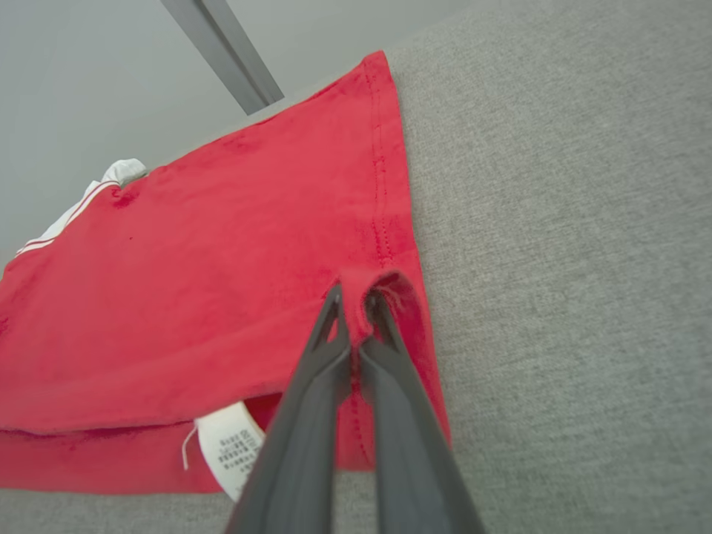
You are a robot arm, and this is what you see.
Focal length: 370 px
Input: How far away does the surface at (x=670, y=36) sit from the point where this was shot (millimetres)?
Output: 173 mm.
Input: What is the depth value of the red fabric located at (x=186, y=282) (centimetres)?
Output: 20.4 cm.
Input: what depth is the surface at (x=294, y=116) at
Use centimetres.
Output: 25.9 cm.
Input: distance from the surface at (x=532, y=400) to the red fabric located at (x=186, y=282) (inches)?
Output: 7.0 in.
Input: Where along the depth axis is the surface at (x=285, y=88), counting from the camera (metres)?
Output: 0.608 m.
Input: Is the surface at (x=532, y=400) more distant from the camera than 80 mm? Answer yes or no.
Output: Yes.
